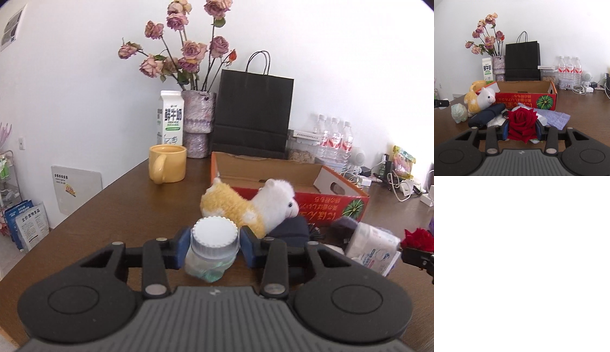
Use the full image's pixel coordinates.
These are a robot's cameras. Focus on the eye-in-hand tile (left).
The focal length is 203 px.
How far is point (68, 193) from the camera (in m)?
0.975
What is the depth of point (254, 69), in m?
0.686
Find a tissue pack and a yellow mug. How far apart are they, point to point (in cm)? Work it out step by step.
Tissue pack: pixel (372, 249), depth ≈ 21.0 cm
Yellow mug: pixel (167, 166), depth ≈ 47.1 cm
Offset across the image ≈ 36.0 cm
Depth offset = 47.1 − 21.0 = 26.1 cm
Straight-line distance = √(offset across the image² + depth offset²) = √(36.0² + 26.1²) = 44.5 cm
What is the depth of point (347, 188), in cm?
41.1
